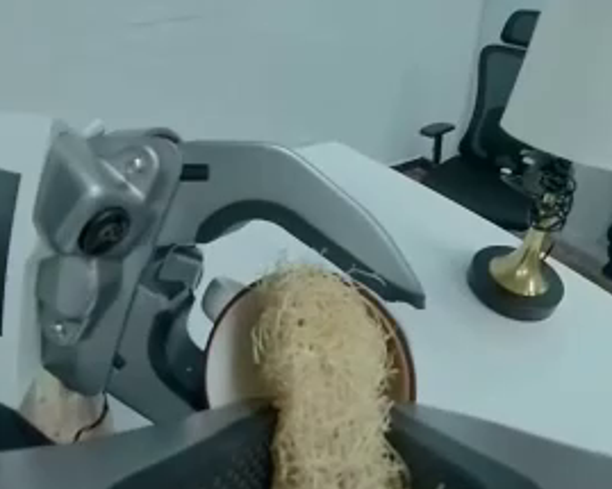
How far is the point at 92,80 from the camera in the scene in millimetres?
1230

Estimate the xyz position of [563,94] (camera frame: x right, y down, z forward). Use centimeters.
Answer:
(22.6, -13.4, 24.0)

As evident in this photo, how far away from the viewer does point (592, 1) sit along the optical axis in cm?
19.2

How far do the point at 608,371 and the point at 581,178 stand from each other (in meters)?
1.819

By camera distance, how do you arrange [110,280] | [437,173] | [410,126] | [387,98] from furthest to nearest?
[410,126] > [387,98] > [437,173] > [110,280]

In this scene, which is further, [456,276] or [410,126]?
[410,126]

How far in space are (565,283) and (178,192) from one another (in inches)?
20.83

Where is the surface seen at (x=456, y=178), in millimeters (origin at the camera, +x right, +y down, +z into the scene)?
(701, -310, 1495)

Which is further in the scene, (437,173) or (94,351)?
(437,173)

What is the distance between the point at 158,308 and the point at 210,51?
61.86 inches

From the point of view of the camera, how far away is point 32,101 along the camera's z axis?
3.790 feet

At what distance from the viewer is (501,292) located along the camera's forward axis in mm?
388

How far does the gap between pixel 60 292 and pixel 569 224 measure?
7.606 ft

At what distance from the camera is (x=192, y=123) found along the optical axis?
151.8cm

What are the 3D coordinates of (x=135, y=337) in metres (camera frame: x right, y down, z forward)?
(-0.066, 0.036, 0.124)

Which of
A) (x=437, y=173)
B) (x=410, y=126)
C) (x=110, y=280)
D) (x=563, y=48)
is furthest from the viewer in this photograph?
(x=410, y=126)

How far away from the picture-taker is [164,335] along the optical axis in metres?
0.132

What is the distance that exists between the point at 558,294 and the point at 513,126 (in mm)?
233

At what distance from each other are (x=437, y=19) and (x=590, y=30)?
1994 millimetres

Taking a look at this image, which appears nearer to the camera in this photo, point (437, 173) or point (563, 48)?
point (563, 48)

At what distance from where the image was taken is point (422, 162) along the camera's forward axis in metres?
2.302

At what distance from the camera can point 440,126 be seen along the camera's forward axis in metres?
1.447

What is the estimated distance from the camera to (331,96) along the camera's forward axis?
1.743m
